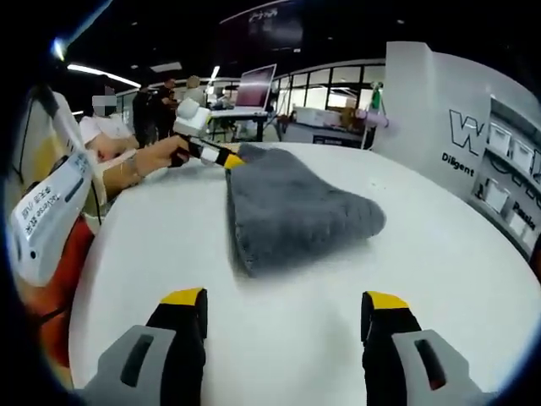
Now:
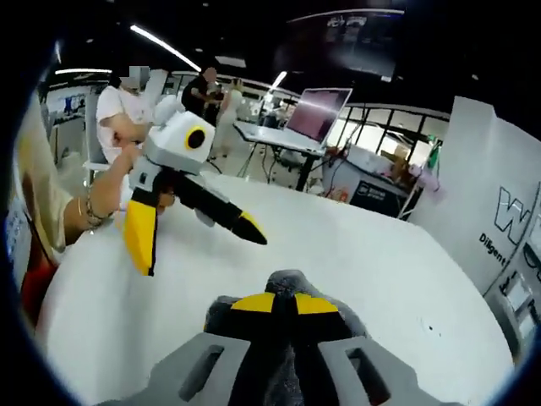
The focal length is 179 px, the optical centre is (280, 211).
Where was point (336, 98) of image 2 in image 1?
[268, 73]
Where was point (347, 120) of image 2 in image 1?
[291, 88]
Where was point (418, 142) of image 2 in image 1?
[363, 90]
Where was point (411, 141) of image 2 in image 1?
[356, 92]
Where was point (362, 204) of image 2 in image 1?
hidden
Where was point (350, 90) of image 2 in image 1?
[275, 65]
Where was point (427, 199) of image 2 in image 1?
[381, 136]
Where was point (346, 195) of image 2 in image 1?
hidden
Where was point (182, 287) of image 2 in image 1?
[205, 181]
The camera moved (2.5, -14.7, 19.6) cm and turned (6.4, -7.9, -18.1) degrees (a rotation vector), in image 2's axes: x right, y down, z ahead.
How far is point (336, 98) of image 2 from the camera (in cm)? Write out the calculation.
Match in image 1: (268, 73)
Lens distortion: too large to triangulate
Depth by eye: about 50.3 cm
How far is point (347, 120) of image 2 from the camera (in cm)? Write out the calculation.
Match in image 1: (291, 88)
Lens distortion: too large to triangulate
Depth by eye: about 504.7 cm
